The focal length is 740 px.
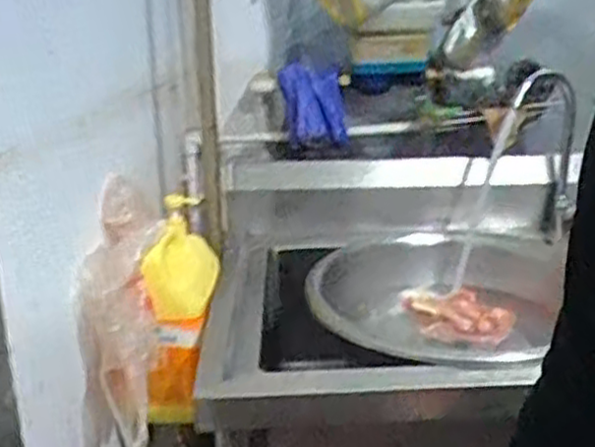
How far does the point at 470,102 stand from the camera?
1303mm

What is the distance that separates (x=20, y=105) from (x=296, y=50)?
24.74 inches

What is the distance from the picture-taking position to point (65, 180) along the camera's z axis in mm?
1020

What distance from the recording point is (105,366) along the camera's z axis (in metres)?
0.910

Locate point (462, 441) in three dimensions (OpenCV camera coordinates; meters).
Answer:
(0.200, 0.263, 0.887)

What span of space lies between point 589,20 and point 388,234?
0.526 meters

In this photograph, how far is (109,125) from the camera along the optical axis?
103.4cm

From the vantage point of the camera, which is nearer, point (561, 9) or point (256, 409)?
point (256, 409)

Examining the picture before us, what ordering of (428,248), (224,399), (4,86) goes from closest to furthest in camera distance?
(4,86), (224,399), (428,248)

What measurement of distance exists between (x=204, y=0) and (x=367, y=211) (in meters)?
0.450

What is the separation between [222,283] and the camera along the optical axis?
112.7 cm

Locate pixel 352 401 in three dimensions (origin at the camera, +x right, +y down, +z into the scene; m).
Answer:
(0.062, 0.201, 0.835)

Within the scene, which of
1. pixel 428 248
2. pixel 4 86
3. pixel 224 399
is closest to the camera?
pixel 4 86

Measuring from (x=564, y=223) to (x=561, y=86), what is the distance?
240 millimetres

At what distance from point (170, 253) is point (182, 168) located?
0.414m

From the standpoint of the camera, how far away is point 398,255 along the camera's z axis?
4.130 feet

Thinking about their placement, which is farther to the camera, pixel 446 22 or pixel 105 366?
pixel 446 22

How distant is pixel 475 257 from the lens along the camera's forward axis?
1235 mm

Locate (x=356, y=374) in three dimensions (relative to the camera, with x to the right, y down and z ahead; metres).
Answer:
(0.069, 0.176, 0.858)

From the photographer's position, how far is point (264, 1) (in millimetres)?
1451

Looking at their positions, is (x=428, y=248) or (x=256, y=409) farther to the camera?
(x=428, y=248)

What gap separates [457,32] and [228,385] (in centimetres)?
80.3

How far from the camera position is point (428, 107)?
1.391 m
